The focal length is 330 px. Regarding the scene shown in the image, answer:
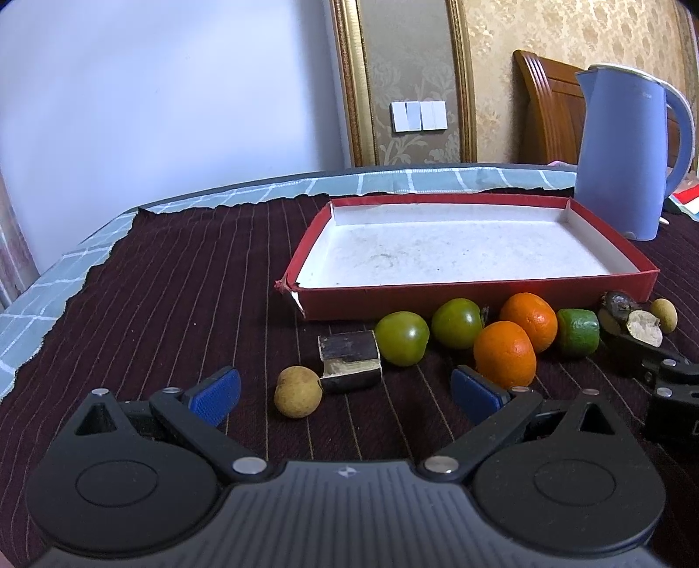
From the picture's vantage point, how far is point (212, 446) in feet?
0.214

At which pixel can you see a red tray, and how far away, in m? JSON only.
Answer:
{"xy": [472, 294], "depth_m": 0.211}

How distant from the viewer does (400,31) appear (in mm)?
705

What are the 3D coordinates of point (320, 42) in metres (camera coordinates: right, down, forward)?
(-0.075, -0.724, 0.750)

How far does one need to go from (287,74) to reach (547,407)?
1.001 metres

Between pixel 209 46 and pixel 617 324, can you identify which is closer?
pixel 617 324

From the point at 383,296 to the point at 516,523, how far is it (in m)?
0.185

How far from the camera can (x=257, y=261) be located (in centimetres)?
35.2

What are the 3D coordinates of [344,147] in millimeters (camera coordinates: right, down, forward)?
(-5, -427, 912)

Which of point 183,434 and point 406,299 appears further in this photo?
point 406,299

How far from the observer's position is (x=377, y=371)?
0.181 metres

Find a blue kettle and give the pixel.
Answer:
[629,153]

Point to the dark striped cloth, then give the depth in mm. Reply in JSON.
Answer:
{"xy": [175, 306], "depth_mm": 294}

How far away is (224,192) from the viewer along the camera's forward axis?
667mm

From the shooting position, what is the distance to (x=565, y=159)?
90.6cm

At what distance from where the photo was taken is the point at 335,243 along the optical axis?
0.355 meters

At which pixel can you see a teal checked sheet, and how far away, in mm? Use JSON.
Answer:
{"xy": [66, 271], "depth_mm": 442}

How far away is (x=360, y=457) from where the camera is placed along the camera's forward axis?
0.151 meters

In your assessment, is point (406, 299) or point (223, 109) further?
point (223, 109)

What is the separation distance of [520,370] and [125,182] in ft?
3.693

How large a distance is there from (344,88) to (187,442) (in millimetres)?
905
